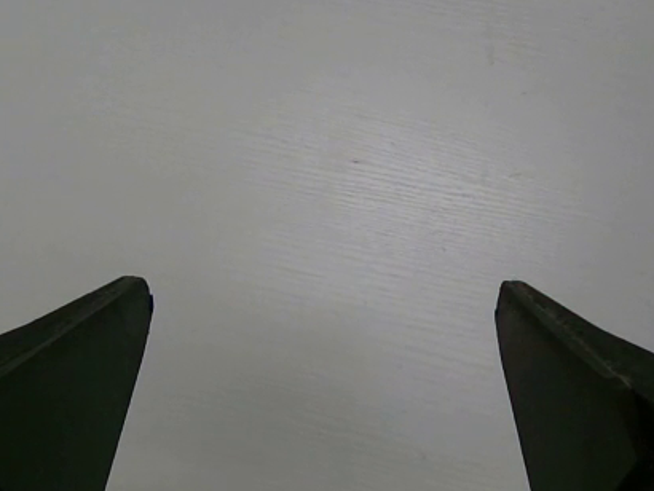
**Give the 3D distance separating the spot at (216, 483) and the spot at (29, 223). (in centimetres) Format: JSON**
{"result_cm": 18.7}

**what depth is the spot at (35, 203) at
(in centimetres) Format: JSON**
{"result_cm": 37.6}

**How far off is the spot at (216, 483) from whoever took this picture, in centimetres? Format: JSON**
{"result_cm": 35.6}

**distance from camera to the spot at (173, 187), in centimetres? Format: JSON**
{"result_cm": 37.9}

